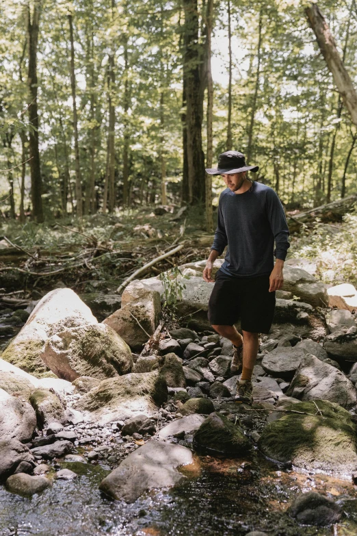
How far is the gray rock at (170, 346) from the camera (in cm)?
580.1
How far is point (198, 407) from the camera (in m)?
4.199
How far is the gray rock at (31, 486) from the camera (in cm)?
298.6
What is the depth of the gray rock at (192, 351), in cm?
577.7
